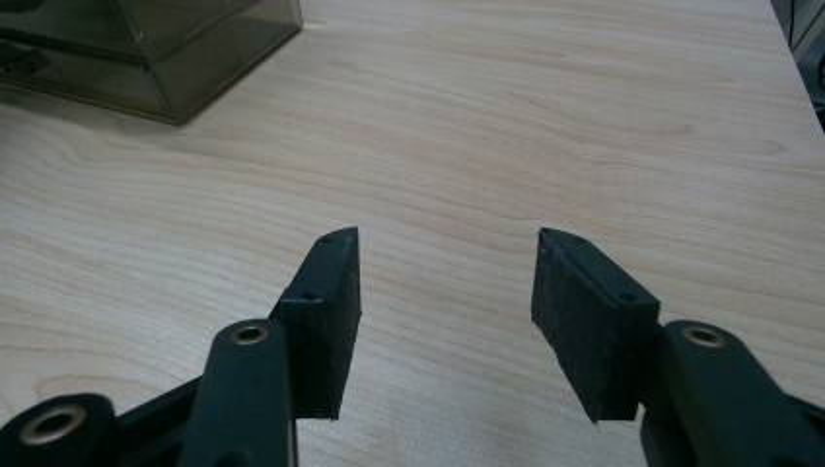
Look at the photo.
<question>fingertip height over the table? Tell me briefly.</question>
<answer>I'd estimate 0.046 m.</answer>
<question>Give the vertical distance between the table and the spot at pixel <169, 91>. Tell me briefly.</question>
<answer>Its height is 0.021 m.</answer>
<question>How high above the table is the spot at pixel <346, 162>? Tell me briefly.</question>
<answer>Its height is 0.000 m.</answer>
